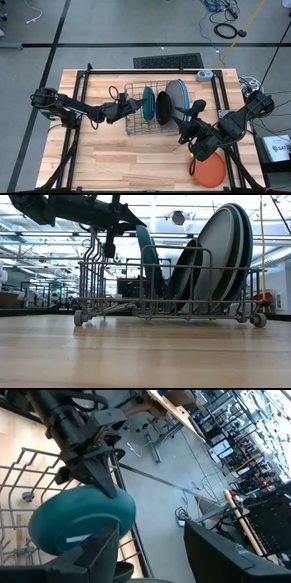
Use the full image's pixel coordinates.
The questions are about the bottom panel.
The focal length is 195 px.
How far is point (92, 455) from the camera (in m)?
0.286
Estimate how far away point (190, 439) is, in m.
5.468
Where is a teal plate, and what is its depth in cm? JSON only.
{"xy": [82, 521], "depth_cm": 30.1}
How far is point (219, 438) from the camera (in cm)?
511.3
